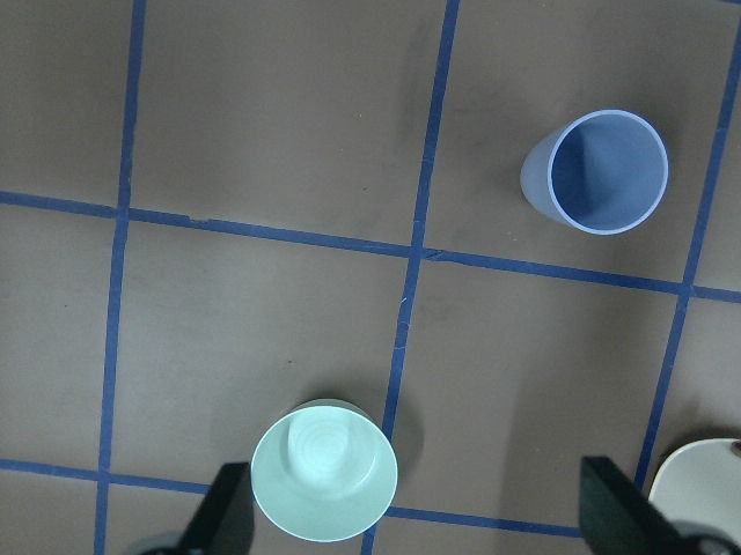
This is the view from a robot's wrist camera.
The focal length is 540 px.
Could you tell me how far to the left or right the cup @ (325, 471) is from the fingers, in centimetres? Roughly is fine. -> 6 to the left
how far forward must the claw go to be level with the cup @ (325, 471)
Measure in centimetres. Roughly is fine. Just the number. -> 30
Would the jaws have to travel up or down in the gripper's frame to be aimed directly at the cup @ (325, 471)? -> down
